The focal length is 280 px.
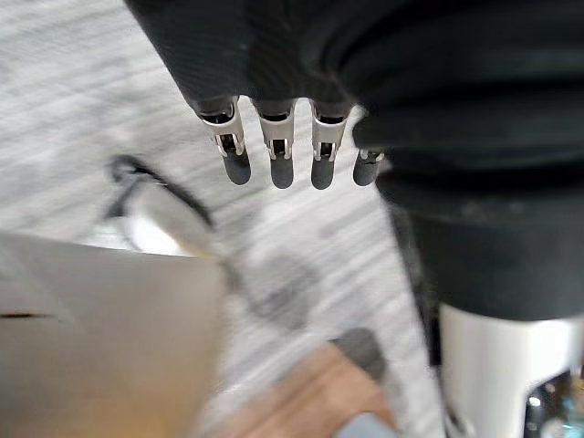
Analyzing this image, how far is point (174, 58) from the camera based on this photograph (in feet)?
0.228

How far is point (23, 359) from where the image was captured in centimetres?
8.0

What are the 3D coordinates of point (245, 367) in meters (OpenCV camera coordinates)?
(-0.112, 0.286, 0.565)

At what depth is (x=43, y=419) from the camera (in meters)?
0.071

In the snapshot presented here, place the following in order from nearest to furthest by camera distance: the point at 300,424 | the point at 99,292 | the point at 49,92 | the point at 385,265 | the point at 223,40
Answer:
the point at 223,40 < the point at 99,292 < the point at 49,92 < the point at 300,424 < the point at 385,265

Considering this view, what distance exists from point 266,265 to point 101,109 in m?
0.374

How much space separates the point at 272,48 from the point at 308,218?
0.516 m

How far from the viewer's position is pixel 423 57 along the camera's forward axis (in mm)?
58

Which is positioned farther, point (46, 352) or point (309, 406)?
point (309, 406)

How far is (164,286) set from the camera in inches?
5.76

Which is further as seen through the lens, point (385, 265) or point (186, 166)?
point (385, 265)

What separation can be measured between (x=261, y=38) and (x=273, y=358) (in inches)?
24.28

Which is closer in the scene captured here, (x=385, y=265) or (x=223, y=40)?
(x=223, y=40)

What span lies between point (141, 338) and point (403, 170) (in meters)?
0.116

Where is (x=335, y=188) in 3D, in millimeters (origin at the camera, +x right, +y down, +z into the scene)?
(75, -84, 590)

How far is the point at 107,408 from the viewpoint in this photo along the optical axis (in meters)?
0.085

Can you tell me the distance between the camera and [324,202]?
585 millimetres

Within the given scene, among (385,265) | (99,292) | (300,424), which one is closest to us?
(99,292)

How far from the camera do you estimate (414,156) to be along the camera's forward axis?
6.2 centimetres

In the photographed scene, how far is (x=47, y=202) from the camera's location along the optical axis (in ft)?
1.354

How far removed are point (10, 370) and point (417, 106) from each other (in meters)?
0.127

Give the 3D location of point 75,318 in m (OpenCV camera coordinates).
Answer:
(-0.082, 0.033, 0.100)

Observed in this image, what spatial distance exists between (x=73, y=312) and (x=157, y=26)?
0.332 feet
